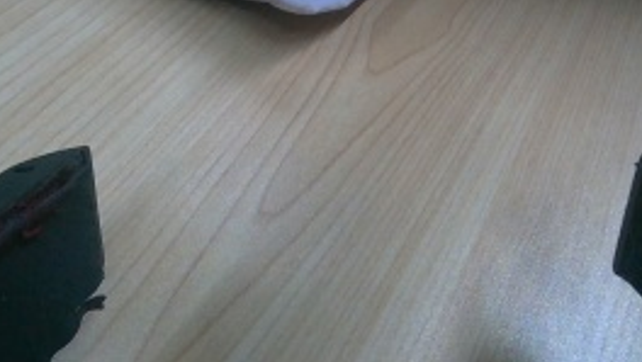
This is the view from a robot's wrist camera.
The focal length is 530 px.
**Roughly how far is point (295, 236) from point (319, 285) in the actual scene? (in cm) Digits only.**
1.4

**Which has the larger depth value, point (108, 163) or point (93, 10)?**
point (93, 10)

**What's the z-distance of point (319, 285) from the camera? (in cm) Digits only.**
12.1

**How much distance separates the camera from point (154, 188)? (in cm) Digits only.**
13.4

